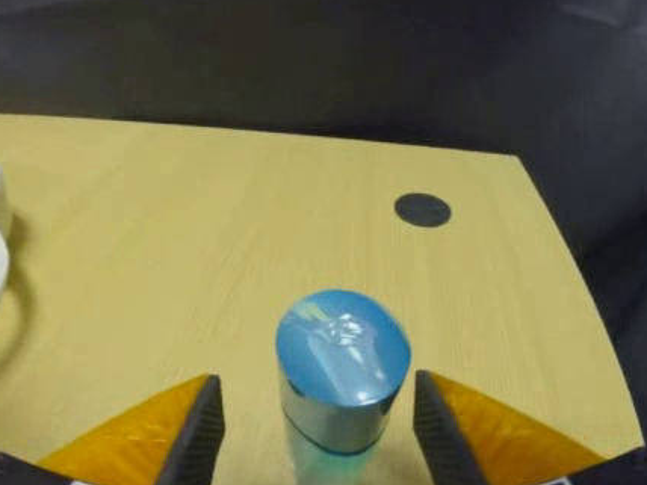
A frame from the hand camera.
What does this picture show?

A shiny blue-topped cylindrical object sits between the orange and black fingers of a gripper over a light wooden table with a dark round spot, against a dark background.

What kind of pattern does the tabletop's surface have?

Light wood grain

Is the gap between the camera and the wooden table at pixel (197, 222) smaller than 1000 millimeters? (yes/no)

yes

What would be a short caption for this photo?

Gripper reaching for a blue-topped cylinder

